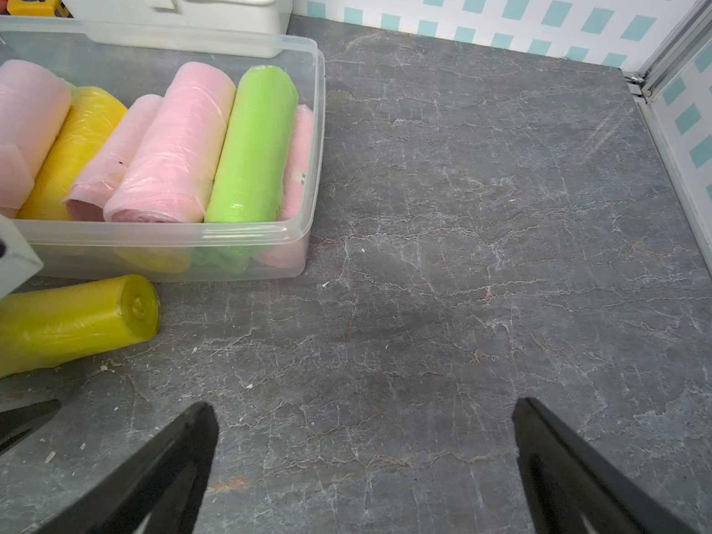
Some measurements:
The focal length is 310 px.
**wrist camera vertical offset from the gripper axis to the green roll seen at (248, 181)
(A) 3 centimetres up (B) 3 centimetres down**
(A) 3 centimetres up

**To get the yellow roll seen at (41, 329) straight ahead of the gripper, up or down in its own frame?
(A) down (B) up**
(A) down

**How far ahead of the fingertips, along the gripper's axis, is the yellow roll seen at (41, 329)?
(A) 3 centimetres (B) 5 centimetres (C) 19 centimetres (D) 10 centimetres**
(D) 10 centimetres

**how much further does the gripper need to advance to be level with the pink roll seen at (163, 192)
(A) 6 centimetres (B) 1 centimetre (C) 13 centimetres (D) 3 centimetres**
(C) 13 centimetres

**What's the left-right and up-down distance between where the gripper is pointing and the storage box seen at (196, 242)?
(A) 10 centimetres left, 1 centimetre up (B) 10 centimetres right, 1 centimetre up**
(A) 10 centimetres left, 1 centimetre up

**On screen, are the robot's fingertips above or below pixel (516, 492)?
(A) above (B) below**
(A) above

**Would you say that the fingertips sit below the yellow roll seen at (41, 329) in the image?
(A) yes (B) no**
(A) yes

